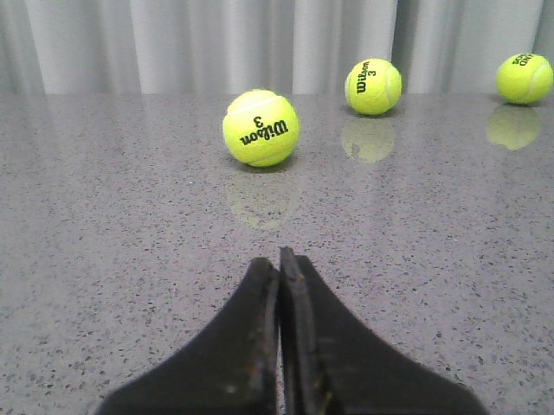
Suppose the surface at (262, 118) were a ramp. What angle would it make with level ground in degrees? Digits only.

53

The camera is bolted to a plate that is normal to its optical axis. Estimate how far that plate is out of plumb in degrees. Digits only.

28

